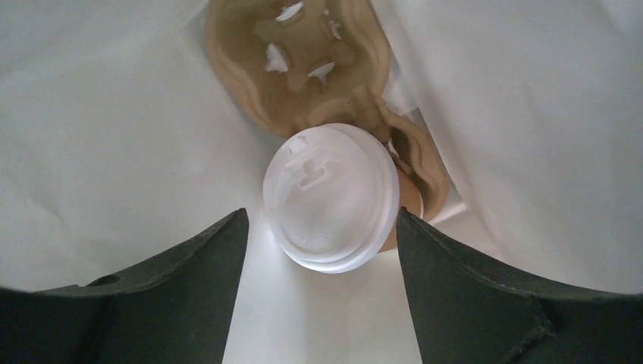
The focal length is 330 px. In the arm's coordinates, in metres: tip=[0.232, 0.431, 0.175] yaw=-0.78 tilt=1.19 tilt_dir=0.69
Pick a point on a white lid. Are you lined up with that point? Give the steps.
White lid: pixel (331, 185)
Spot straight below the gripper: (281, 248)
Offset right in the picture ≈ 0.012 m
Offset up in the picture ≈ 0.023 m
Picture right, in the arm's axes = (cos(yaw), sin(yaw)) = (cos(-0.78), sin(-0.78)) = (0.711, -0.703)
Picture up, in the arm's axes = (-sin(yaw), cos(yaw)) = (0.703, 0.711)
Move = offset right × picture right + offset up × picture up = 0.012 × (0.711, -0.703) + 0.023 × (0.703, 0.711) = (0.025, 0.008) m
Goal = tip + move = (0.232, 0.431) + (0.025, 0.008) = (0.257, 0.439) m
Distance to move = √(0.025² + 0.008²) = 0.026 m
Lined up (within 0.02 m)? 0.026 ≥ 0.02, so no
